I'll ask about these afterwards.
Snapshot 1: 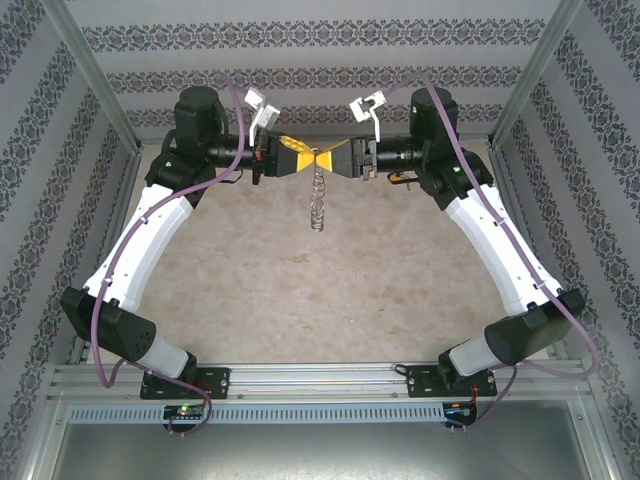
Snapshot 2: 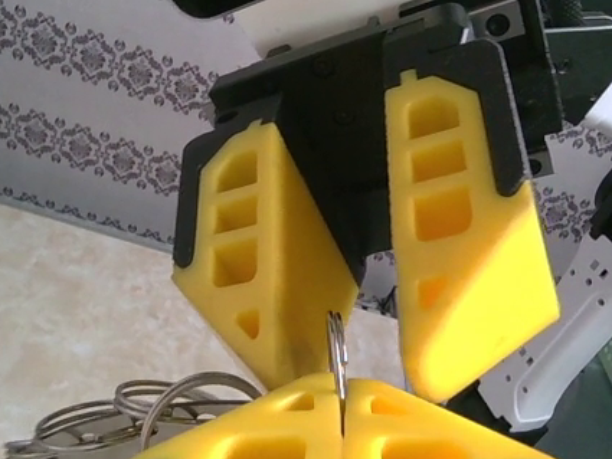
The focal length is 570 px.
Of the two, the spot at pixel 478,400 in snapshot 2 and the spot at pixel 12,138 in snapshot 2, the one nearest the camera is the spot at pixel 478,400 in snapshot 2.
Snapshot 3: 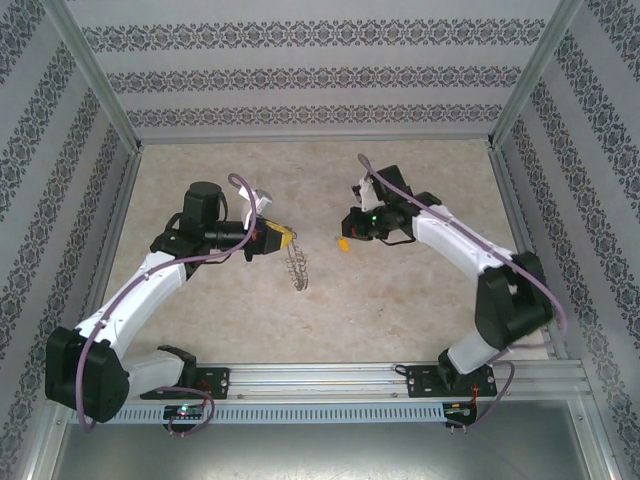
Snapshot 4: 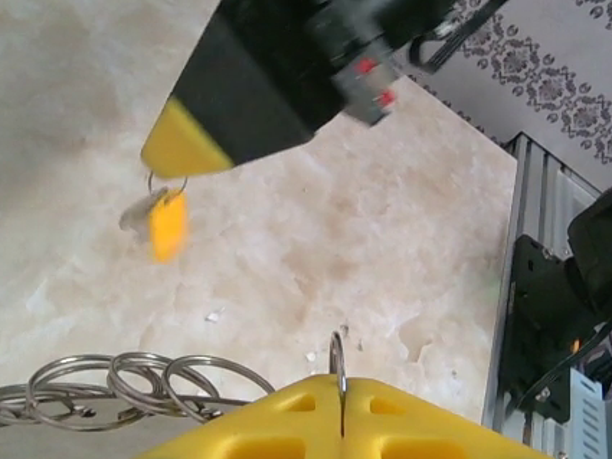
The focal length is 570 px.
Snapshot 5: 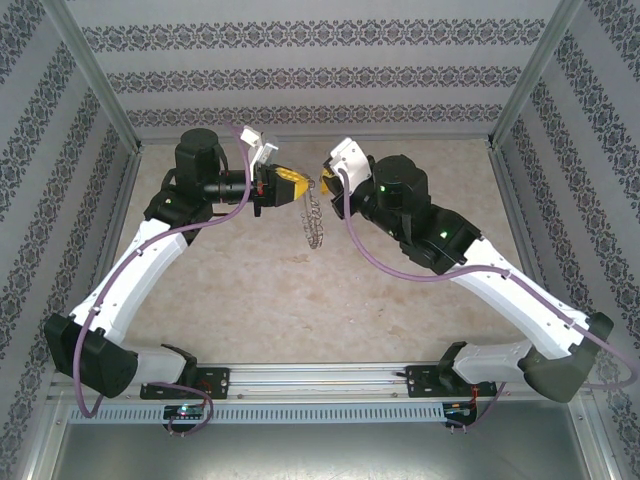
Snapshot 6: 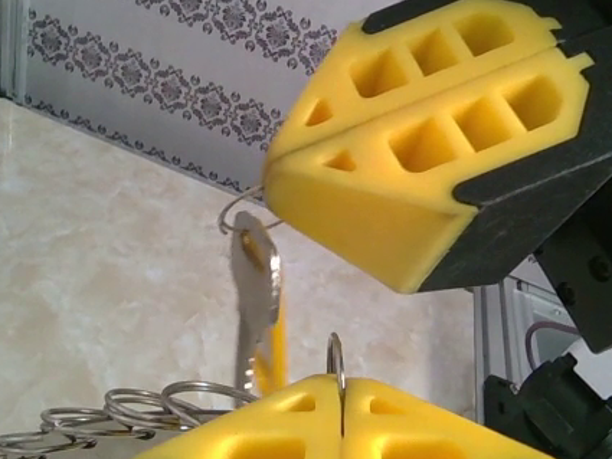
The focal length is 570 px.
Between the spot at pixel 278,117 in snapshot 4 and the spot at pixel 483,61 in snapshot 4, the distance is fifty-eight centimetres.
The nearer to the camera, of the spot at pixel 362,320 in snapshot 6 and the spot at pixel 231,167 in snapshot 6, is the spot at pixel 362,320 in snapshot 6.
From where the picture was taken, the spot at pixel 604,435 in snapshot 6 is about forty-six centimetres away.
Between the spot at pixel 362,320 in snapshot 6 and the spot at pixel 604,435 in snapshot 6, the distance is twenty-eight centimetres.
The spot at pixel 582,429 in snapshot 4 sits forty-eight centimetres from the camera.
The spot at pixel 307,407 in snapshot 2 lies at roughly eight centimetres from the camera.
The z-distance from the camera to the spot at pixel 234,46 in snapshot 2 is sixty-eight centimetres.
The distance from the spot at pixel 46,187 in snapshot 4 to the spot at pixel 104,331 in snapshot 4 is ten centimetres.
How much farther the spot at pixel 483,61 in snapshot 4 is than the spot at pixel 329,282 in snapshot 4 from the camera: twenty-seven centimetres.
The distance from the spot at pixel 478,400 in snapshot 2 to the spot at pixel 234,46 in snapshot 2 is forty-eight centimetres.
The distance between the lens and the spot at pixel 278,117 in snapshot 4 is twenty-two centimetres.
